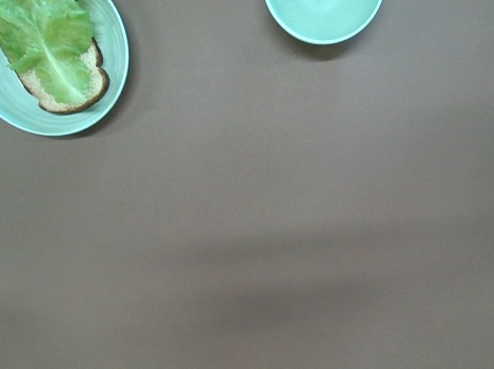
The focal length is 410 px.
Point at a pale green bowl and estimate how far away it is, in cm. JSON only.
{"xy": [323, 4], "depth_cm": 48.7}
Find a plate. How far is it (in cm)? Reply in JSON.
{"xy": [117, 47], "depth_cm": 49.6}
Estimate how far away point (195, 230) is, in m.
0.55
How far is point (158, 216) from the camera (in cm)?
54.7
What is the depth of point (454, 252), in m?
0.56
